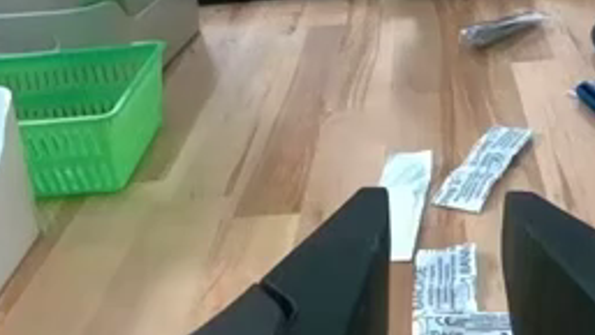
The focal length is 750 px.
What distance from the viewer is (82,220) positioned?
0.451 m

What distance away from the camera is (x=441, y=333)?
0.321 meters

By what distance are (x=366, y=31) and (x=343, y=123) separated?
6.11 inches

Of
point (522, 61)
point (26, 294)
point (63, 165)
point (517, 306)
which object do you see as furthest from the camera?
point (522, 61)

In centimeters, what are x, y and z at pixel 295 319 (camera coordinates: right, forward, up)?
(0.0, 7.0, -1.4)

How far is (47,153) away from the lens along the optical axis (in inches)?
17.73

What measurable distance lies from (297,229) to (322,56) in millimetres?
225

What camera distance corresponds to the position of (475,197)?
0.398 meters

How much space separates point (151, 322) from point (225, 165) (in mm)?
135

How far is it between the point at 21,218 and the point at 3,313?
5.5cm

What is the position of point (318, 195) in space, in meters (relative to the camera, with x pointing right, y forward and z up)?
(0.013, 0.431, -0.015)

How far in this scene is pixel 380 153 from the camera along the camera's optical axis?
456 mm

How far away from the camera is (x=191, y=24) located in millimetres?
675

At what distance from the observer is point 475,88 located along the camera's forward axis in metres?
0.505

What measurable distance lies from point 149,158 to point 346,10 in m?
0.261

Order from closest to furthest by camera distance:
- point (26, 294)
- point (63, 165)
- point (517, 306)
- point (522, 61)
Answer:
point (517, 306) → point (26, 294) → point (63, 165) → point (522, 61)

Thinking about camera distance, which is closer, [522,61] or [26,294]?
[26,294]

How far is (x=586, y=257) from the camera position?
8.0 centimetres

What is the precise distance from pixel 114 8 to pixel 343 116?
18.8 cm

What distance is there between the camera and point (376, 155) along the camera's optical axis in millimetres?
454

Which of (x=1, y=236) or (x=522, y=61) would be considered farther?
(x=522, y=61)

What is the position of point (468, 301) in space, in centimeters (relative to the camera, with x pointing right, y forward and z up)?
(7.7, 33.4, -6.0)
